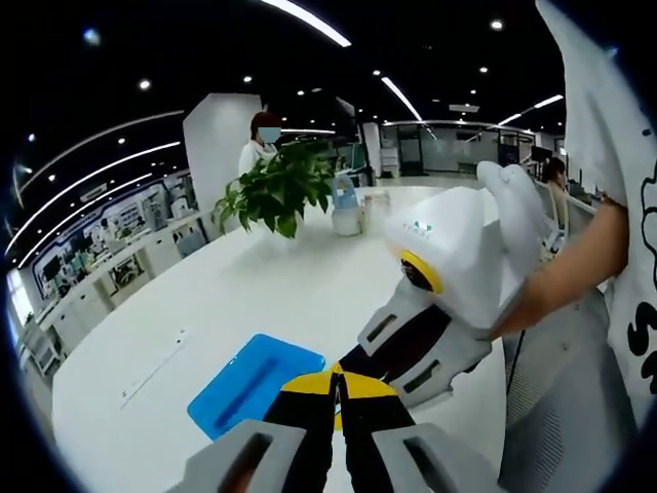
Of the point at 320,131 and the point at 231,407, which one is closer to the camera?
the point at 231,407

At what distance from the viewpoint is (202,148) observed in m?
2.151

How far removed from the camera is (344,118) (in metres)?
1.729

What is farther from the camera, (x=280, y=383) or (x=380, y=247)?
(x=380, y=247)

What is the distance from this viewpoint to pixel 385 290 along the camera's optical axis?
0.438 m

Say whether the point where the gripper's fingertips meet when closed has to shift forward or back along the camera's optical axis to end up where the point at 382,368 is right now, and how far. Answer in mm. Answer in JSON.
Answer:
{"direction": "forward", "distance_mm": 26}

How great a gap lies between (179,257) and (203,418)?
2.428 metres

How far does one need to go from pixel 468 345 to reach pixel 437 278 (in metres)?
0.056

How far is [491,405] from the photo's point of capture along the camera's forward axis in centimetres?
17.9

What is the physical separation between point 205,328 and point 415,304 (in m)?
0.447

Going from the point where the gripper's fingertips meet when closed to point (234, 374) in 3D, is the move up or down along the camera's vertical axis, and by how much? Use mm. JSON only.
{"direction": "down", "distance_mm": 98}

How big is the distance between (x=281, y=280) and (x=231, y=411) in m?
0.352

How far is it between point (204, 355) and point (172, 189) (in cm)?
523.1

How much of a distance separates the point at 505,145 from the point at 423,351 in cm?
597.1

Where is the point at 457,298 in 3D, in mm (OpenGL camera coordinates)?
(51, -15, -82)

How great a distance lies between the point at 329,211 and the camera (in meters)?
1.052

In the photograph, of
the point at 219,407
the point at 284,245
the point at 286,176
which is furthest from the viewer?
the point at 284,245

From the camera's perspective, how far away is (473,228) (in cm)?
7.6

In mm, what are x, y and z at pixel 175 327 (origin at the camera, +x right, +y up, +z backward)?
(-408, -157, -406)

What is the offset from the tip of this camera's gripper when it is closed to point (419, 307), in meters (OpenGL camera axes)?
(0.051, 0.029, -0.021)

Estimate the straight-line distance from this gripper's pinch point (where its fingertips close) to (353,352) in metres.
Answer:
0.040

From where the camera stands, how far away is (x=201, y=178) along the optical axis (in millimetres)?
2399

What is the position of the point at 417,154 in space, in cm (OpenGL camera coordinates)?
(199.5, 278.3, -471.5)

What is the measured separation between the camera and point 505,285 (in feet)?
0.254

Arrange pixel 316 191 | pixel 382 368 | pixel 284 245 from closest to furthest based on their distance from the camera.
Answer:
pixel 382 368, pixel 316 191, pixel 284 245

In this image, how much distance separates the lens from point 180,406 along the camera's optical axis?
0.726 ft

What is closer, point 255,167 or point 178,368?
point 178,368
